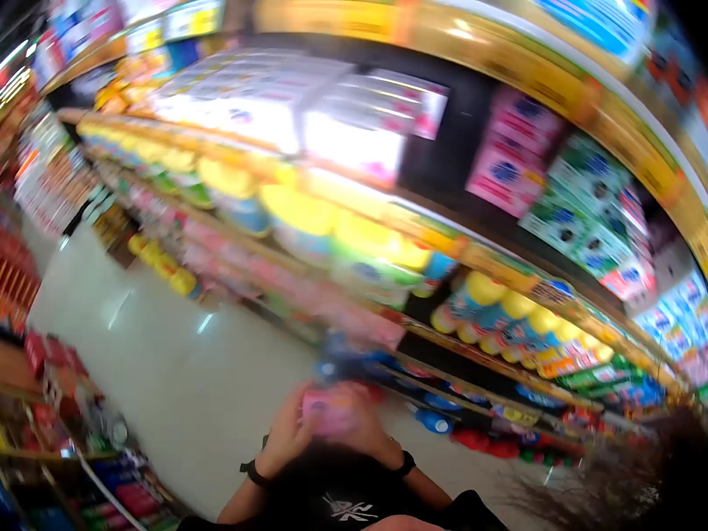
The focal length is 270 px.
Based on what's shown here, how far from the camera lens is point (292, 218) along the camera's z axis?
0.423 meters

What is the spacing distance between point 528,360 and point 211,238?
3.210 ft

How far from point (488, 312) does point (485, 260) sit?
0.153m

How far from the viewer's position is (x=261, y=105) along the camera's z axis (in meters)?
0.243

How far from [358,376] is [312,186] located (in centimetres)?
107.0

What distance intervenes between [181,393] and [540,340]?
222.2 centimetres

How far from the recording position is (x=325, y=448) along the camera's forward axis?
1.119ft

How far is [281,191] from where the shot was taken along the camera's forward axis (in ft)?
1.288

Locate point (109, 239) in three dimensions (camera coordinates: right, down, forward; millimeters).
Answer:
(-1723, -185, 1338)

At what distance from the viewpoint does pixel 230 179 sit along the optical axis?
426 millimetres

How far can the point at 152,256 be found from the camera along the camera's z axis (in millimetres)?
1444

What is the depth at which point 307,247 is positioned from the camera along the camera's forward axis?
0.476 metres

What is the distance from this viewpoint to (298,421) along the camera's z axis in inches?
13.84

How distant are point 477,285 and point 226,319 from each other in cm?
166.3

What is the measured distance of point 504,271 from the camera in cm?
26.1

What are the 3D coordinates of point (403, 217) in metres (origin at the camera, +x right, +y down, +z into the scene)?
(0.051, -0.050, 0.277)

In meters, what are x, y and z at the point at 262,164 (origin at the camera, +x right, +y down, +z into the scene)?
(-0.110, -0.124, 0.304)
